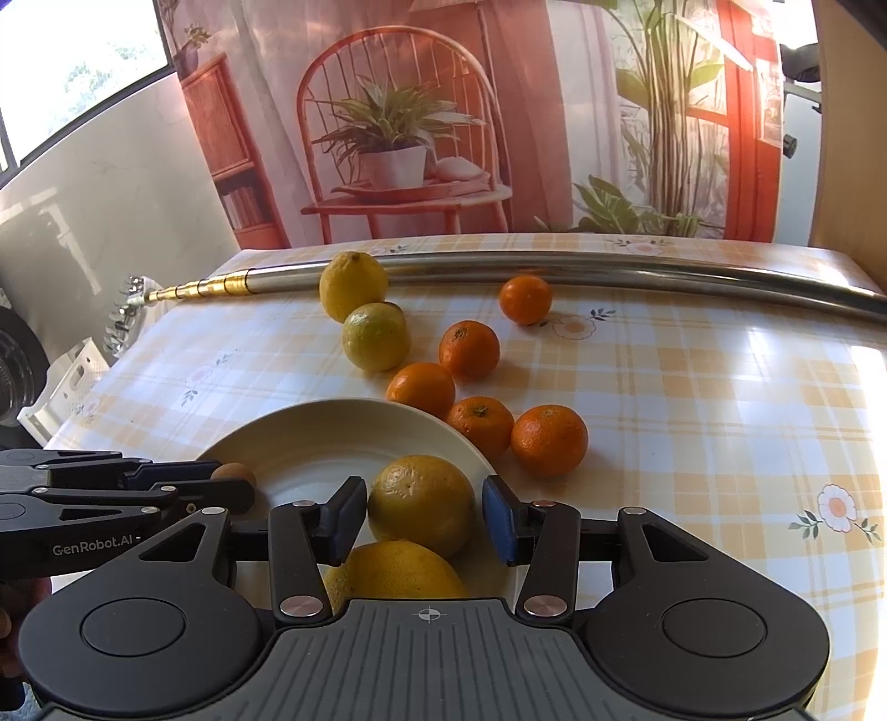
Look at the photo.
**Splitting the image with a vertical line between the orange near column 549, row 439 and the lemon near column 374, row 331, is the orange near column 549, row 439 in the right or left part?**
right

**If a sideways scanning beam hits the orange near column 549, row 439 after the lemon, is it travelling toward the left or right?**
right

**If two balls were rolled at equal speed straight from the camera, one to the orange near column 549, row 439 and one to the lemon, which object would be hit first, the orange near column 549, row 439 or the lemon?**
the orange

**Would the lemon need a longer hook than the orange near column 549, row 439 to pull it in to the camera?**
yes

